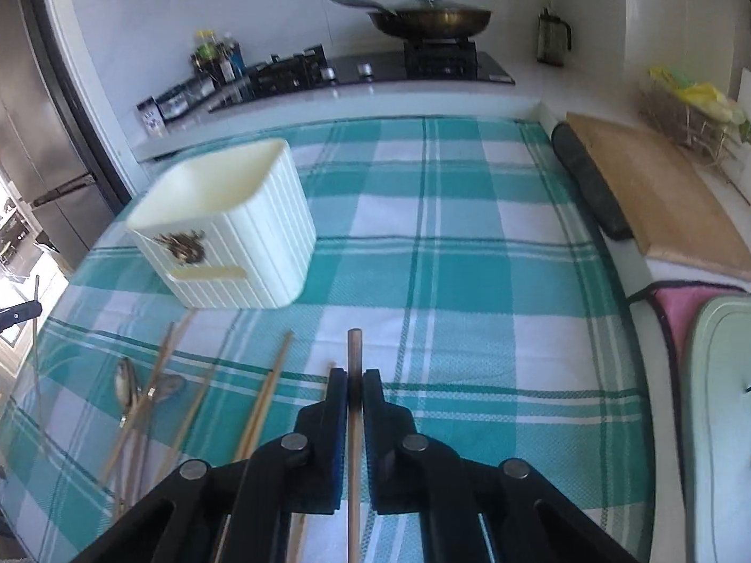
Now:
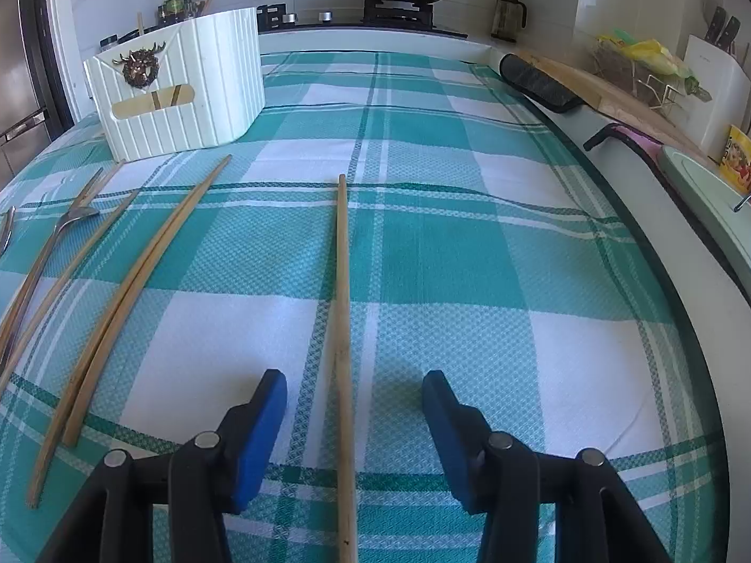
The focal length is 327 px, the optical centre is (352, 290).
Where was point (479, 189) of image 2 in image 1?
[509, 382]
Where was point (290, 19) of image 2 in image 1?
[330, 75]
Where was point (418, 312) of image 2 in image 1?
hidden
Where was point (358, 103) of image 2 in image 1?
[407, 235]
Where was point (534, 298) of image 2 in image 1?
hidden
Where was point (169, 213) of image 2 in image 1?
[251, 404]
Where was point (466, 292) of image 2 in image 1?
hidden
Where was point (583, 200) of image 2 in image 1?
[607, 369]
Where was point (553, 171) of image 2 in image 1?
[588, 329]
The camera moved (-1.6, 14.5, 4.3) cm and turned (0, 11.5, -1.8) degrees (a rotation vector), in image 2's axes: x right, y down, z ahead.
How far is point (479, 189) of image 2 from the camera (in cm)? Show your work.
In image 1: (509, 382)
Lens distortion: too large to triangulate
Estimated depth ≈ 20.9 cm
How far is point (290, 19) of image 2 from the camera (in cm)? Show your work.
In image 1: (330, 75)
Lens distortion: too large to triangulate
Estimated depth ≈ 57.0 cm
